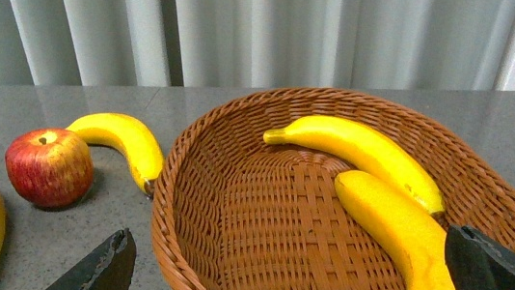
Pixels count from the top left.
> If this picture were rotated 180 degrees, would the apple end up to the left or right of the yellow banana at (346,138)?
right
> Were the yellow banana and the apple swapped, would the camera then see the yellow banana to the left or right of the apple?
left
